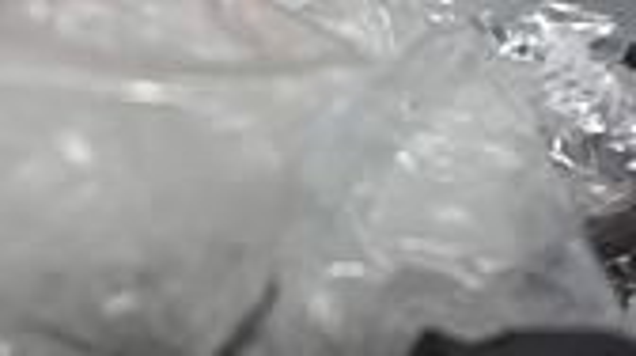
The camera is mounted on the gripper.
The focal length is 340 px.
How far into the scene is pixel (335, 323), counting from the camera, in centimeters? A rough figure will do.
11 centimeters
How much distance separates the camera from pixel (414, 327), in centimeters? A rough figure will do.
11 centimeters
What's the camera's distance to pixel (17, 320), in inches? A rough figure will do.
4 inches
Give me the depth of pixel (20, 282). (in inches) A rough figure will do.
4 inches
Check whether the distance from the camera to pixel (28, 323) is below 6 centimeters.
no
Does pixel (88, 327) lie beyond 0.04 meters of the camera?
yes
